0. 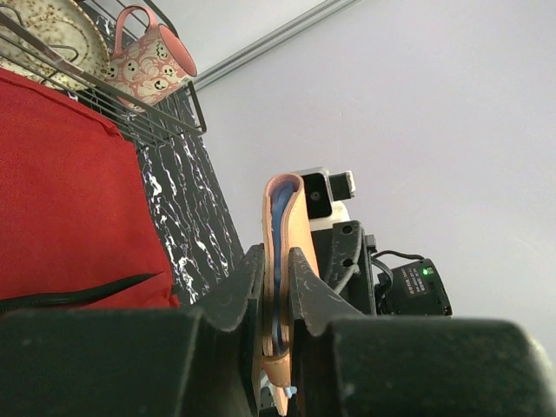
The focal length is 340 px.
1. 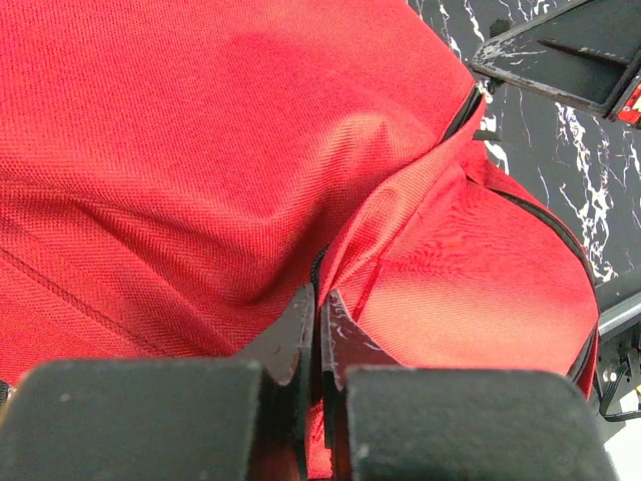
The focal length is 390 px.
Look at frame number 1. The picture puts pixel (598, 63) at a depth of 189mm.
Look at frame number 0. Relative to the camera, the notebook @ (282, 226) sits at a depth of 142mm.
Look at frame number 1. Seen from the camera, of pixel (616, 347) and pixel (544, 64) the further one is pixel (616, 347).
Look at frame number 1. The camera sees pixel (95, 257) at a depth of 134mm.
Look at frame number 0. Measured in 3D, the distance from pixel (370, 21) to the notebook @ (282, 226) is 840mm.
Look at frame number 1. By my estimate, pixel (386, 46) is 196mm from the camera.
